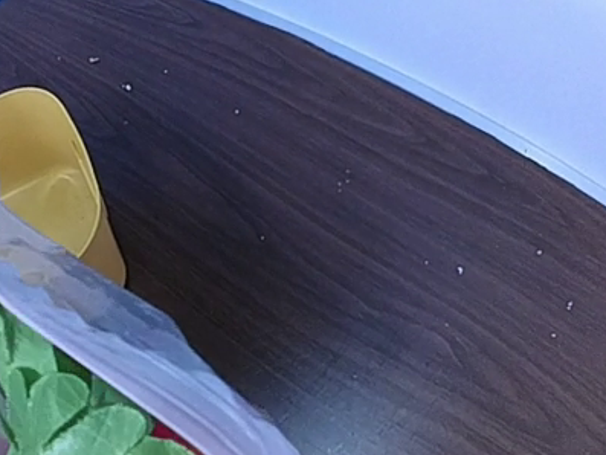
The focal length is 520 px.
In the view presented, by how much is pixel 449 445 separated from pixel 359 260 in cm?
17.8

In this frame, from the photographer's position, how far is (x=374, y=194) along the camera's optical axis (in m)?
0.492

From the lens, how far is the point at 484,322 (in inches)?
16.94

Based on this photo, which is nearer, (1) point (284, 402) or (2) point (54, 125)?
(1) point (284, 402)

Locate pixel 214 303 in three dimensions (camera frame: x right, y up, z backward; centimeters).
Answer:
(-7.6, -6.5, -43.8)

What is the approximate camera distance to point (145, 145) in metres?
0.520

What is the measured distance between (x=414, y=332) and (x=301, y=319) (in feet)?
0.316

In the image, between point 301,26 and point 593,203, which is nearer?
point 593,203

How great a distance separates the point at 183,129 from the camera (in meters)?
0.529

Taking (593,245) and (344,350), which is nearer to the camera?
(344,350)

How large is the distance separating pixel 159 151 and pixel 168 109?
5.9 centimetres

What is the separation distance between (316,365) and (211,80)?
33.8 centimetres

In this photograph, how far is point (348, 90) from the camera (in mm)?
556

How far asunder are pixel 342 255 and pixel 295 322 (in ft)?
0.247

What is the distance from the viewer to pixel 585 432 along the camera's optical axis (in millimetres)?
380

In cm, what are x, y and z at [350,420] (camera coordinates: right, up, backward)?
(3.9, -15.3, -39.1)

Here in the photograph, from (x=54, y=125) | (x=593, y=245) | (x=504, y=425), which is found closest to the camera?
(x=504, y=425)

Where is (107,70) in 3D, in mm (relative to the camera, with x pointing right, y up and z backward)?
(-234, 190, -575)

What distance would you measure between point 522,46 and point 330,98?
21.2 centimetres

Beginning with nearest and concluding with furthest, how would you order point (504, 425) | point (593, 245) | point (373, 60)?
point (504, 425), point (593, 245), point (373, 60)

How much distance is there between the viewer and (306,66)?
57.4 centimetres

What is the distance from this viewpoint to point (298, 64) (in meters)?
0.575

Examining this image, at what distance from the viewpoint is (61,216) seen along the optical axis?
473mm
